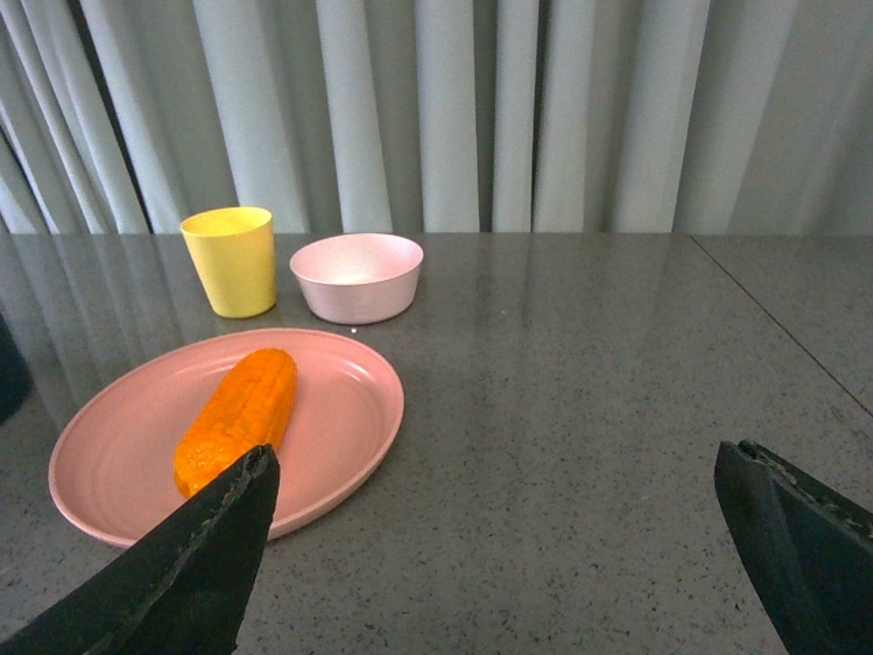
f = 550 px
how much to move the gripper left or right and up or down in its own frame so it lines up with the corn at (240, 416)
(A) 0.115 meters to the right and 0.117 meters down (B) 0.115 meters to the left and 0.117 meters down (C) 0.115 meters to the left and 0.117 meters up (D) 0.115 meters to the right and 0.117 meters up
B
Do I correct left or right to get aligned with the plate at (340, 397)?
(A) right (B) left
B
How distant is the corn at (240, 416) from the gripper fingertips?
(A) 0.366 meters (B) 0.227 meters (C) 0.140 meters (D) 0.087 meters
B
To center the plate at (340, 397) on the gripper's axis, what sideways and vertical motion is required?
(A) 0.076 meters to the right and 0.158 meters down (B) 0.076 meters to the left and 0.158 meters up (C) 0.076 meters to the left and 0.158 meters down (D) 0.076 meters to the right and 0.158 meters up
C
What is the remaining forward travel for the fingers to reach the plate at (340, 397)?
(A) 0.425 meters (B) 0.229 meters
B
